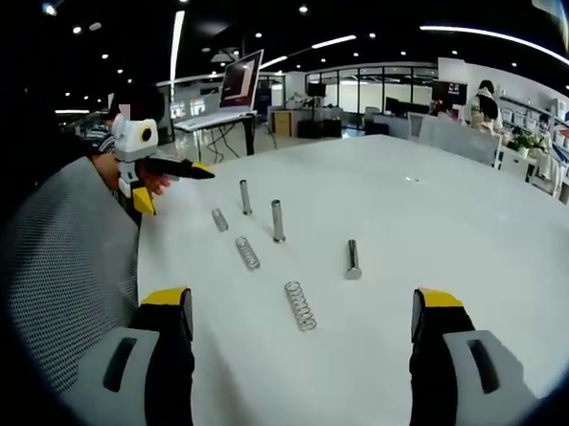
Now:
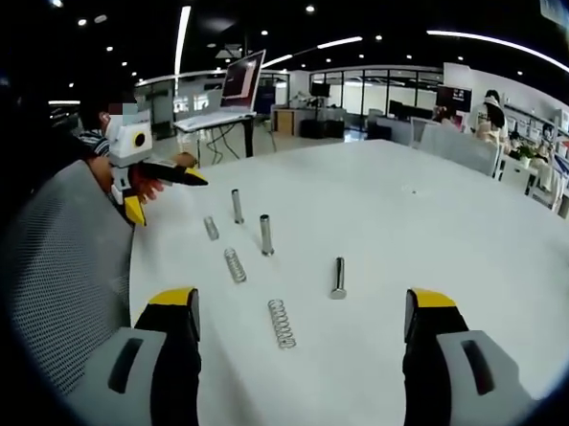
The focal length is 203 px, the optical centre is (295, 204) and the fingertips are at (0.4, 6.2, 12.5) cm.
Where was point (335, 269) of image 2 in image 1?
[348, 251]
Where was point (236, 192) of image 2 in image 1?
[244, 183]
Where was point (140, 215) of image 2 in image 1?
[149, 206]
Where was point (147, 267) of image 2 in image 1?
[155, 260]
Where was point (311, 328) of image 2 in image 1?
[329, 310]
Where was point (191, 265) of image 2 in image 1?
[200, 257]
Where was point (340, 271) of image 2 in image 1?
[353, 253]
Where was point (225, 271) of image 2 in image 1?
[237, 259]
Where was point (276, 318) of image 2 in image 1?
[294, 300]
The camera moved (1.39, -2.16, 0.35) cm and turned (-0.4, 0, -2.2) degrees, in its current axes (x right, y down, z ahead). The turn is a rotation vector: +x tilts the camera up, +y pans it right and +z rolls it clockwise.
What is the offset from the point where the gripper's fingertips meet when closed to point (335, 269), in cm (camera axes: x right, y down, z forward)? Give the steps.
Same point in image 1: (348, 251)
Lens distortion: too large to triangulate
Depth ≈ 24.7 cm
Right of the camera ≈ 5.1 cm
Down from the camera ≈ 8.3 cm
Offset = (right, down, depth) − fingertips = (5.1, 8.3, 24.7) − (0.4, 6.2, 12.5) = (4.7, 2.1, 12.2) cm
Between the fingers? no
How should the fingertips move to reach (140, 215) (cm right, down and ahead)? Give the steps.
Same point in image 1: (149, 206)
Lens distortion: too large to triangulate
Depth ≈ 20.9 cm
Right of the camera ≈ -20.3 cm
Down from the camera ≈ 1.5 cm
Offset = (right, down, depth) − fingertips = (-20.3, 1.5, 20.9) − (0.4, 6.2, 12.5) = (-20.7, -4.7, 8.4) cm
Between the fingers? no
